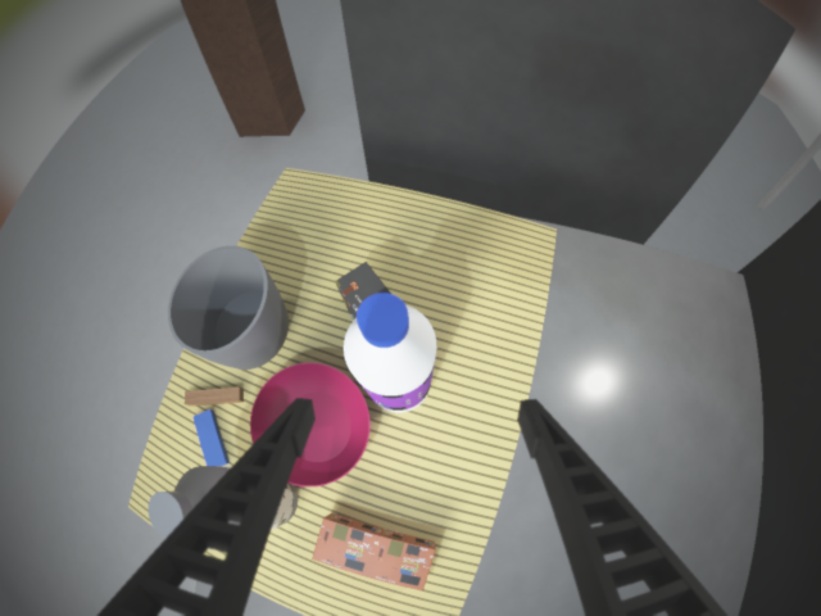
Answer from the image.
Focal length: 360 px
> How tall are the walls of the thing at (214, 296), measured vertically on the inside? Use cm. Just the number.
8.4
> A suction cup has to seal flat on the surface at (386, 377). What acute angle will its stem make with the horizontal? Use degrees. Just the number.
30
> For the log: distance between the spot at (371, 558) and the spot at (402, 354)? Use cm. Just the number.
20.2
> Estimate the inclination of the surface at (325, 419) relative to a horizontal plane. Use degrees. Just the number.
0
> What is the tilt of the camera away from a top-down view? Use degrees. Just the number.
24
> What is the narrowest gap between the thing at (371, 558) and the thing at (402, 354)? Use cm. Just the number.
11.8
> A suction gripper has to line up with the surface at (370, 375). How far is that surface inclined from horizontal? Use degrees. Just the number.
60
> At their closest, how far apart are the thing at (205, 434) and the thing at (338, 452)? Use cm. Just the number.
5.5
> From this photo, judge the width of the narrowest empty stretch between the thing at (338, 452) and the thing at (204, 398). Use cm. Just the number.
3.6
